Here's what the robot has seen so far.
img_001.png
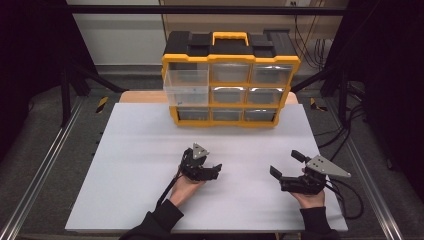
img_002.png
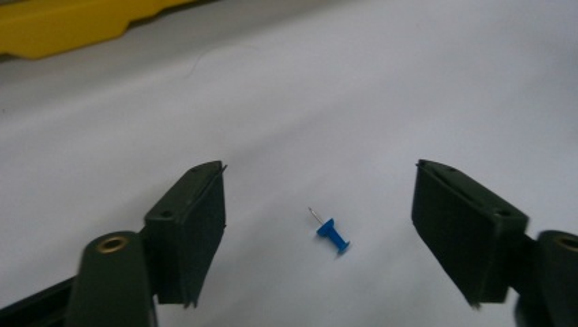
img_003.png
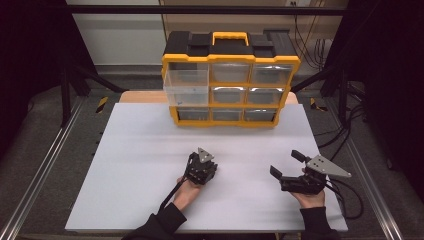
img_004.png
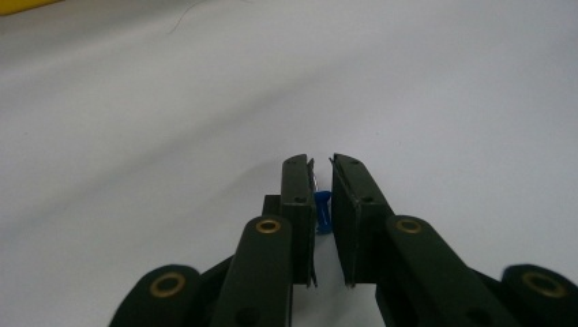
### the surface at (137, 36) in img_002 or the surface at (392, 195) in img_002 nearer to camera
Closer: the surface at (392, 195) in img_002

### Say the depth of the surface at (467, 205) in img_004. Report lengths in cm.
Around 11.5 cm.

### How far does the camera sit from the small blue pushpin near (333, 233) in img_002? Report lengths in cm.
Maybe 12.5 cm.

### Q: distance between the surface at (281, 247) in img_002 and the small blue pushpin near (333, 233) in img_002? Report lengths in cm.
roughly 2.3 cm

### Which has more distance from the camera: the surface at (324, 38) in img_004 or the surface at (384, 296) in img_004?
The surface at (324, 38) in img_004, by depth.

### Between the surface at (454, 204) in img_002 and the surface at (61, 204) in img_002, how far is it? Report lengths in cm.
~14.8 cm

